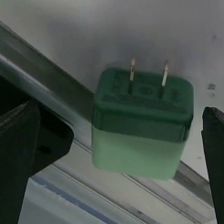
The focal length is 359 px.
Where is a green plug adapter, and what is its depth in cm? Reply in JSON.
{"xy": [143, 123], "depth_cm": 14.2}
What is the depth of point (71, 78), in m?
0.171
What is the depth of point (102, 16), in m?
0.146
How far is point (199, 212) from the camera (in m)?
0.225
